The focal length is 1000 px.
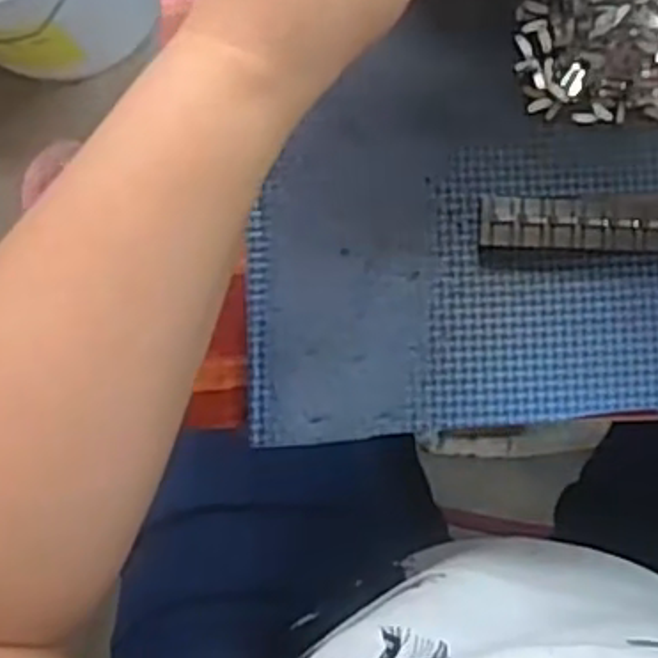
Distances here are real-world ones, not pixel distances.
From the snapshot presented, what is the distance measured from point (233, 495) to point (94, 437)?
0.271m

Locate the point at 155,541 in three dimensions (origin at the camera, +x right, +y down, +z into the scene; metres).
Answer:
(-0.095, 0.116, 0.549)

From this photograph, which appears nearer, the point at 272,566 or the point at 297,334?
the point at 297,334

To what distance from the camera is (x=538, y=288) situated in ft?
1.269

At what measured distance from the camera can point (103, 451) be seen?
30.6 cm

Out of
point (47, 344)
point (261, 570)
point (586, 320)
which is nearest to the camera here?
point (47, 344)

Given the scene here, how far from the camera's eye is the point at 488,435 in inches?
45.67

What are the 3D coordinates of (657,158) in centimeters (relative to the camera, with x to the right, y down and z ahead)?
(12.8, -6.7, 39.1)

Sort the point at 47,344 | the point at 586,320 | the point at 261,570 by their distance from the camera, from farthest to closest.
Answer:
the point at 261,570, the point at 586,320, the point at 47,344

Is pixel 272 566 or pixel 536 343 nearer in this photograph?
pixel 536 343

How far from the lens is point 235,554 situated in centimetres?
56.4

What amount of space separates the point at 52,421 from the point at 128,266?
49 millimetres

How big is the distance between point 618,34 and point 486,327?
125 millimetres

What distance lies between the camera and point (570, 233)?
37.7cm

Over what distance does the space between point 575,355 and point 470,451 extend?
78.0 cm

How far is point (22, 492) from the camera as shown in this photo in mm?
286

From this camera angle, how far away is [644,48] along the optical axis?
0.393m

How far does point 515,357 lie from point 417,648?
0.456 feet

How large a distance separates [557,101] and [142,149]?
0.179 metres

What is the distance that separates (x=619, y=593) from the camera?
17.64 inches

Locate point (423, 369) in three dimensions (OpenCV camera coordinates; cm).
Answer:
(3.6, 1.6, 38.5)

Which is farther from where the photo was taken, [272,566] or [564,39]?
[272,566]

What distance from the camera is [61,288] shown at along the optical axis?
0.946 feet
